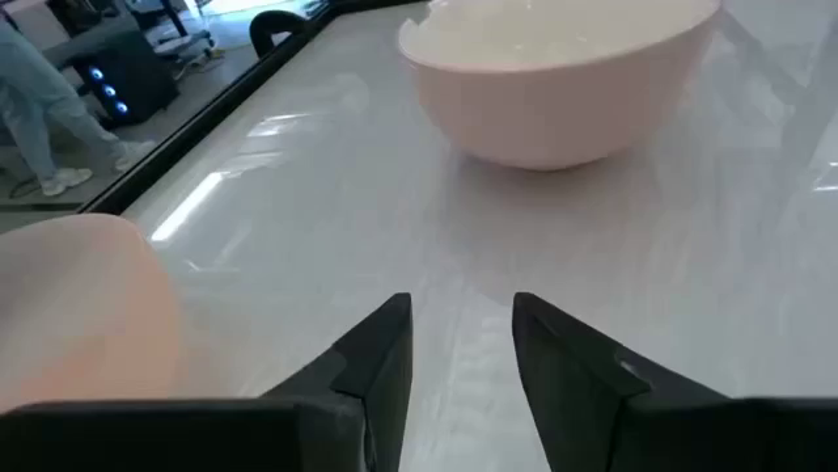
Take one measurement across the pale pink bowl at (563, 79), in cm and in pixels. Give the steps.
Real span ~ 14.2 cm
Opposite edges: (415, 85), (684, 85)
Span in the image = 684 - 415 = 269 px
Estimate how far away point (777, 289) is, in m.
0.179
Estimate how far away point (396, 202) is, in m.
0.291
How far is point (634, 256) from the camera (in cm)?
21.1
